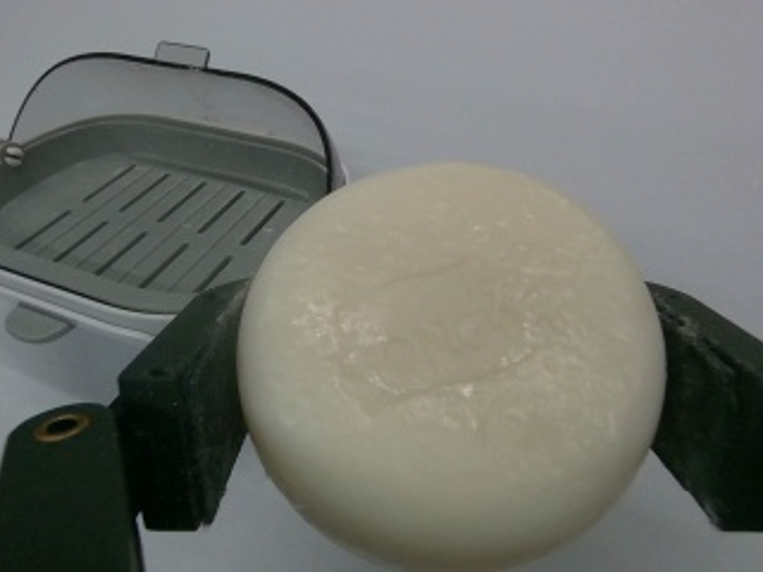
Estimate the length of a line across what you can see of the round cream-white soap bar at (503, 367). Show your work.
True size ~ 6.0 cm
Endpoints: (239, 367), (664, 367)
Size in the image = 664 - 239 = 425 px
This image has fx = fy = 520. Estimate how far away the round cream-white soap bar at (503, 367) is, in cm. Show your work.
Distance from the camera = focal length * true size / size in the image = 520 * 6.0 / 425 = 7.3 cm
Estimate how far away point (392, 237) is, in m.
0.080
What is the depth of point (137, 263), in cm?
15.9
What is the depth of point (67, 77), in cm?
17.6
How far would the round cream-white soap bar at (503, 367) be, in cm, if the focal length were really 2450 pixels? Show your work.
Distance from the camera = focal length * true size / size in the image = 2450 * 6.0 / 425 = 34.6 cm
